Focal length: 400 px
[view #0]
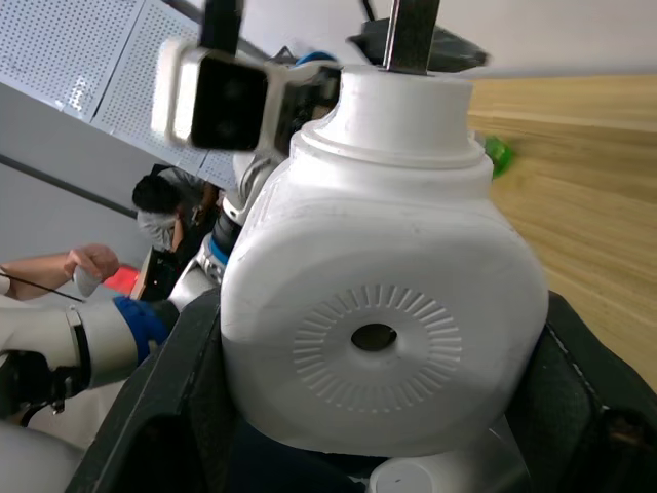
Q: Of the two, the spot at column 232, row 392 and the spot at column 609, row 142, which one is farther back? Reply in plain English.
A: Out of the spot at column 232, row 392 and the spot at column 609, row 142, the one further from the camera is the spot at column 609, row 142.
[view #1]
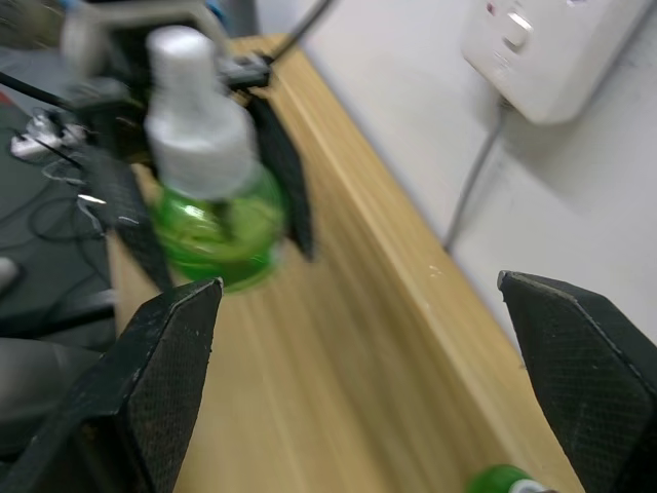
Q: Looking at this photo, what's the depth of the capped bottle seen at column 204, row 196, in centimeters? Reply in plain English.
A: The capped bottle seen at column 204, row 196 sits 12.9 centimeters from the camera.
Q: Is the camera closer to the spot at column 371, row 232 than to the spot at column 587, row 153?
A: No
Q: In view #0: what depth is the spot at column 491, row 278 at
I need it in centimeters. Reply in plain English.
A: The spot at column 491, row 278 lies at roughly 6.5 centimeters from the camera.
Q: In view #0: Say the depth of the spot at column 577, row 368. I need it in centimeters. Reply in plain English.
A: The z-distance from the camera to the spot at column 577, row 368 is 6.2 centimeters.
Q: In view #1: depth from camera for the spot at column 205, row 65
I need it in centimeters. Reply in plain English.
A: From where the picture was taken, the spot at column 205, row 65 is about 10.4 centimeters away.
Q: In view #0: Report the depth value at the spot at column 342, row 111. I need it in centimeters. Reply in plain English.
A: The spot at column 342, row 111 lies at roughly 6.9 centimeters from the camera.
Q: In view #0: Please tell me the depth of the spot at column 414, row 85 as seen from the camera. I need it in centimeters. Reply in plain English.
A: Relative to the camera, the spot at column 414, row 85 sits at a depth of 6.2 centimeters.
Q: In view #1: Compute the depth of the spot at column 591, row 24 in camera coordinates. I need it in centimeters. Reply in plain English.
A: The spot at column 591, row 24 is at a depth of 16.2 centimeters.
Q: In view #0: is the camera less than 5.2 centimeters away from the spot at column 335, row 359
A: No
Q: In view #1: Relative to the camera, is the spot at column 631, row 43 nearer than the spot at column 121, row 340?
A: No
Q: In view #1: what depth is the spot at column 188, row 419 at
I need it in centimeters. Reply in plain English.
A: Measured from the camera, the spot at column 188, row 419 is 8.0 centimeters away.
